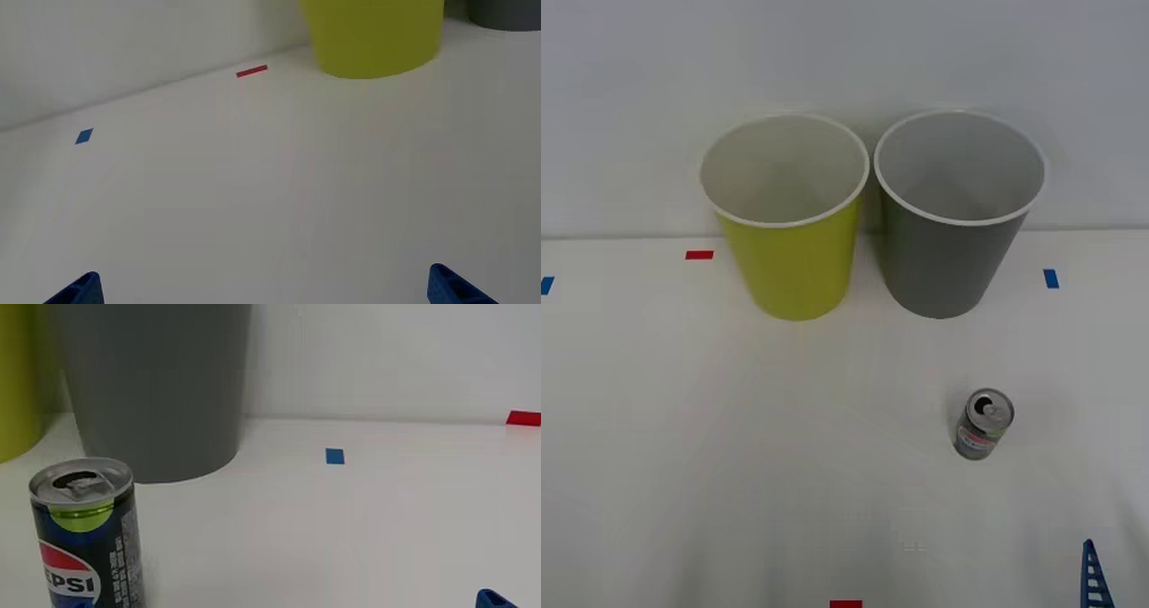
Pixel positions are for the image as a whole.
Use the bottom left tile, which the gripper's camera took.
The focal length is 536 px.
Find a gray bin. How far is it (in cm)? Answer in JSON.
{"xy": [155, 348], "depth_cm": 42.9}
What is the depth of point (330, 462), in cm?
54.7
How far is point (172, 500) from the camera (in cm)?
46.6
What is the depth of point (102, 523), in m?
0.267
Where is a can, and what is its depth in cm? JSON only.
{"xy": [88, 555], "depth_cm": 27.0}
